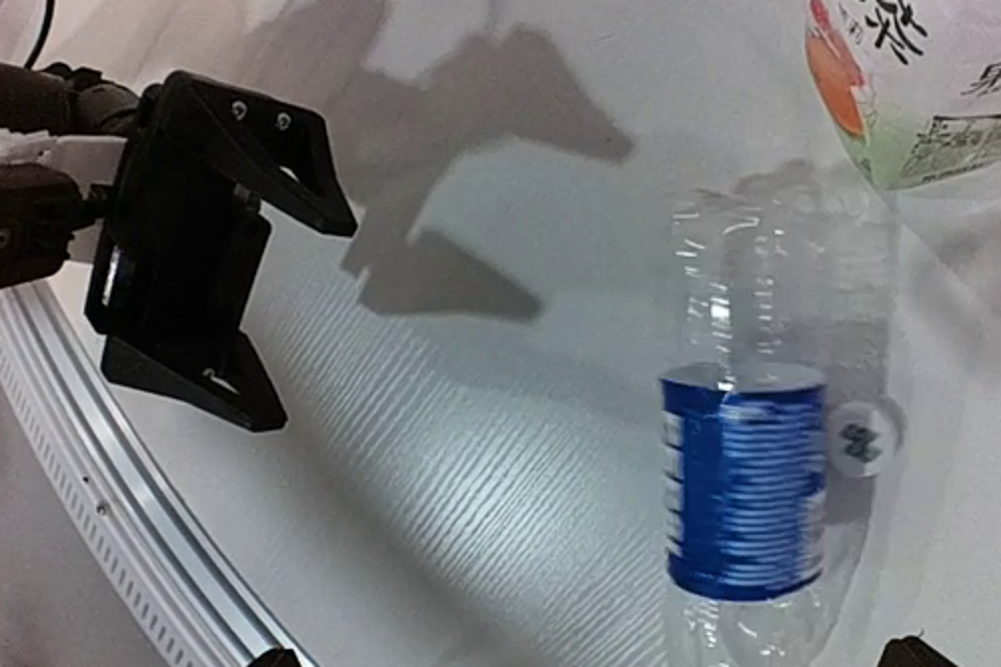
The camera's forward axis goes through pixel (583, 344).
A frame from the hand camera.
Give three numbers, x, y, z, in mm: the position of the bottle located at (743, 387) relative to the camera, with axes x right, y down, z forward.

(53, 14, 223)

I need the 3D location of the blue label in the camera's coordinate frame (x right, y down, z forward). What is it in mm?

(53, 36, 221)

